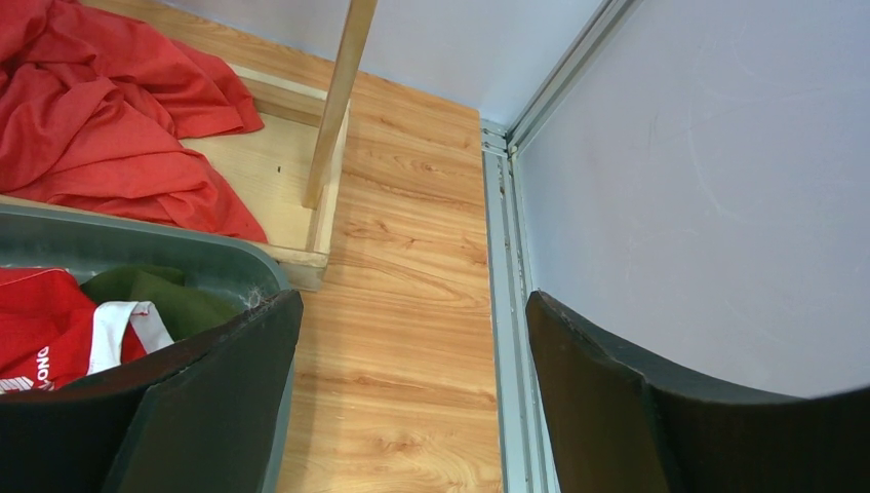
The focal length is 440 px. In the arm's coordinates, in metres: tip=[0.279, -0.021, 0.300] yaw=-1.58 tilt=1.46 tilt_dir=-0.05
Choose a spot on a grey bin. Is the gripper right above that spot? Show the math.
Grey bin: pixel (85, 243)
Spot straight below the gripper: (297, 442)
Error right in the image: about -0.197 m
Error up in the image: about 0.130 m
Image right, in the arm's axes = (cos(yaw), sin(yaw)) = (cos(-1.58), sin(-1.58)) = (-0.009, -1.000)
Image up, in the arm's axes = (-sin(yaw), cos(yaw)) = (1.000, -0.009)
Move = error right * image right + error up * image up = -0.197 * (-0.009, -1.000) + 0.130 * (1.000, -0.009) = (0.132, 0.196) m
New position = tip + move = (0.279, -0.021) + (0.132, 0.196) = (0.411, 0.175) m
Distance to move = sqrt(0.132^2 + 0.196^2) = 0.236 m
Lined up (within 0.02 m)? 0.236 >= 0.02, so no
